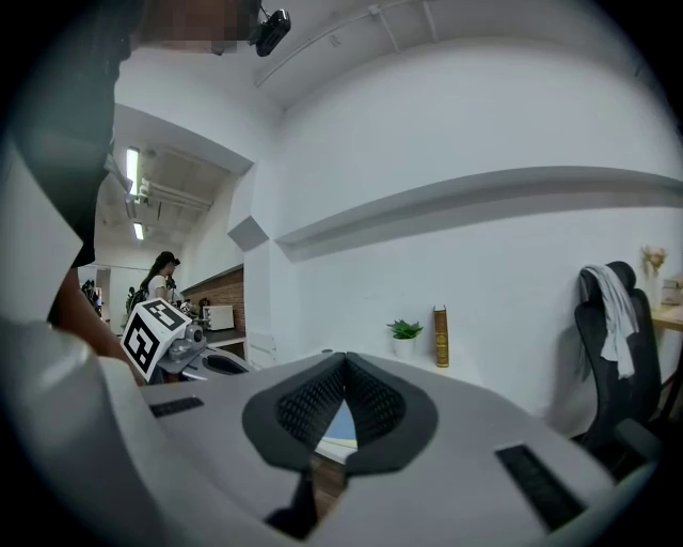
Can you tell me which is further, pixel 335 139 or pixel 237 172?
pixel 237 172

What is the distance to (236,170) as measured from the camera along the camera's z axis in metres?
1.120

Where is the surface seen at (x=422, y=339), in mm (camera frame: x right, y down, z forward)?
(378, 319, 700)

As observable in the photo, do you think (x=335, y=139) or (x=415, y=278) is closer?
(x=415, y=278)

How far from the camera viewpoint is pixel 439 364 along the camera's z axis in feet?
1.708

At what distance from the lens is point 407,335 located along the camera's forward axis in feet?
2.168

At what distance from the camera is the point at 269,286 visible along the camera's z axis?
3.326 feet

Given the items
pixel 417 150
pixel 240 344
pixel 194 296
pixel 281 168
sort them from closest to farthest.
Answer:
pixel 417 150, pixel 281 168, pixel 240 344, pixel 194 296

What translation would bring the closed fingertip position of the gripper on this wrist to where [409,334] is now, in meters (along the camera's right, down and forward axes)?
(0.297, 0.221, 0.552)

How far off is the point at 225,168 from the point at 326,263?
1244 millimetres

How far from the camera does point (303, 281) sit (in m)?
1.115

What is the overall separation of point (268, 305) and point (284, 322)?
0.535 ft

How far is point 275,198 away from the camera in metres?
1.122

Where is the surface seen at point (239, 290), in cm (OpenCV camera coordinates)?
(-119.2, 19.6, 165.8)

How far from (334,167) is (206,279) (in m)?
2.489

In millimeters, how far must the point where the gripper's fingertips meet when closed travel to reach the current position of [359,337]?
828

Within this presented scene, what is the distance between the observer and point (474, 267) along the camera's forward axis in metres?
0.608

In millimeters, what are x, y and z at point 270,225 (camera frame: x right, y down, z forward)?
(-521, -336, 1070)

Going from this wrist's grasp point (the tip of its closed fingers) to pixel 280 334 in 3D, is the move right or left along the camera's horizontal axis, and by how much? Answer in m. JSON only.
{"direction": "left", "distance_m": 0.420}

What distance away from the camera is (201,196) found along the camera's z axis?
2.284m

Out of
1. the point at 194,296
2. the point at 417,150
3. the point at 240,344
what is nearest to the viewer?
the point at 417,150

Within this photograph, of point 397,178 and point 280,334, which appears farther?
point 280,334

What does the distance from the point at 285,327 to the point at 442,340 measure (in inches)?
37.08

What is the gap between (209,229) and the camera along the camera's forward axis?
2.170 metres

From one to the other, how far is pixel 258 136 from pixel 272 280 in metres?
1.328

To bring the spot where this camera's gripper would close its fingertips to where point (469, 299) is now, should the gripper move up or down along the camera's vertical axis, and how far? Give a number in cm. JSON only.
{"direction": "down", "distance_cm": 6.6}

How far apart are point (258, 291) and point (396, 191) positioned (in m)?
1.066
